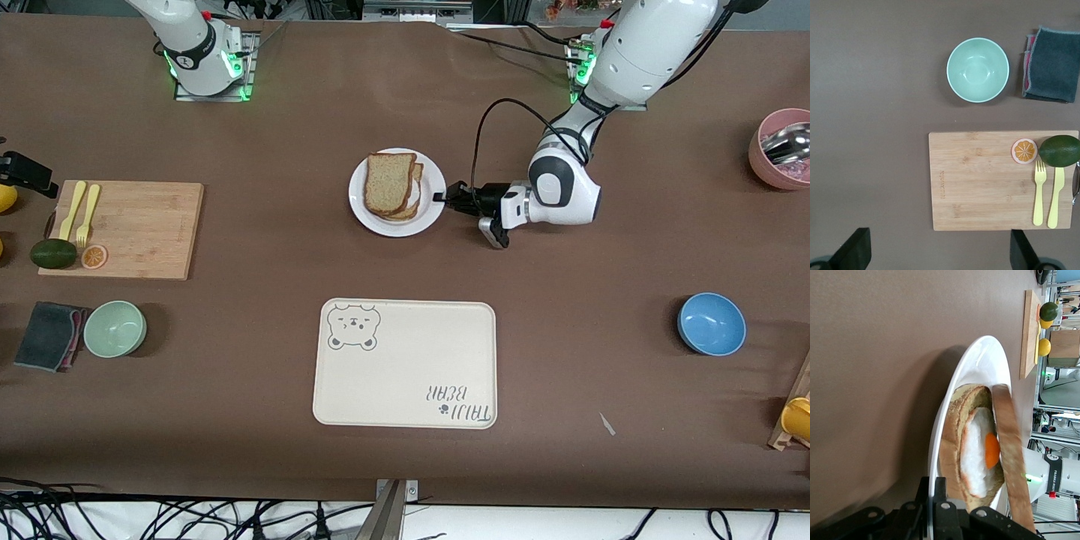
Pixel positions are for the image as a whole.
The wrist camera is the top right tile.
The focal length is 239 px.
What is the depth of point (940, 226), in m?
0.570
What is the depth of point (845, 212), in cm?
58.1
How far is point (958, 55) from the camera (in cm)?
46.7
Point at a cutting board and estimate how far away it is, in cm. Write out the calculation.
Position in the image: (994, 178)
Edges: (1003, 131), (1005, 230)
Size in the image = √((1005 − 1003)² + (230 − 131)²) = 99 px
Physical size ≈ 23.9 cm
Depth = focal length × physical size ÷ size in the image = 239 × 23.9 ÷ 99 = 57.7 cm
